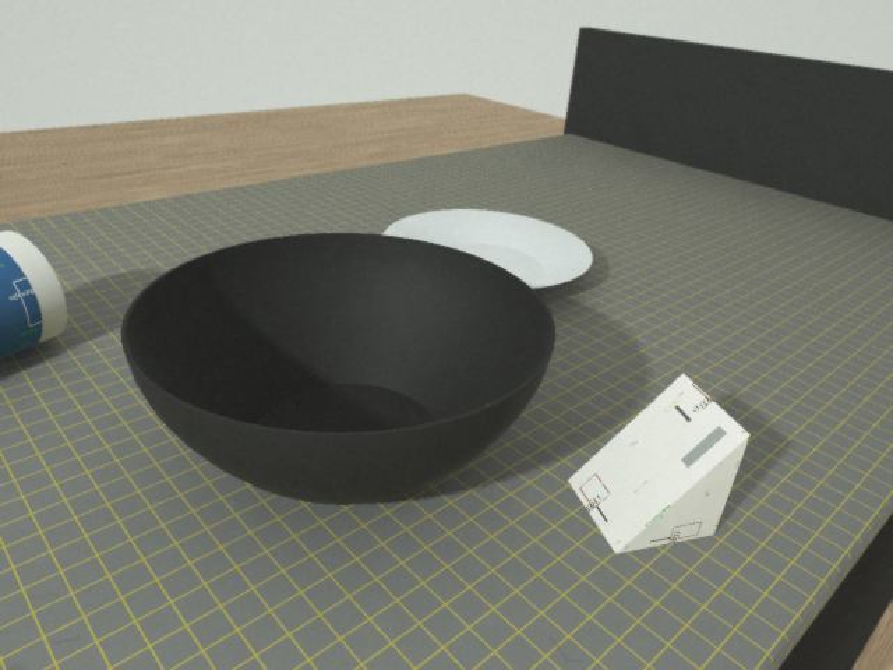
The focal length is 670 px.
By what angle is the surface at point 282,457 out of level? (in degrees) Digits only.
75

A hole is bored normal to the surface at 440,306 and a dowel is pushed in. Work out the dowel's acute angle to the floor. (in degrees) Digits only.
29

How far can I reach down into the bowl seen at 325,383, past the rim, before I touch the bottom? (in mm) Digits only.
74

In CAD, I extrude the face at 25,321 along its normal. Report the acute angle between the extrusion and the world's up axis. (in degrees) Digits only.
83

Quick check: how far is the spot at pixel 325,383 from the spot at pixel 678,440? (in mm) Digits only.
192

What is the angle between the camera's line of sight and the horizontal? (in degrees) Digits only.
29

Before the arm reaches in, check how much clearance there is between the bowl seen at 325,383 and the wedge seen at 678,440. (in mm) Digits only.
47

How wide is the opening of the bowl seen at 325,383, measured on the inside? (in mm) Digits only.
187

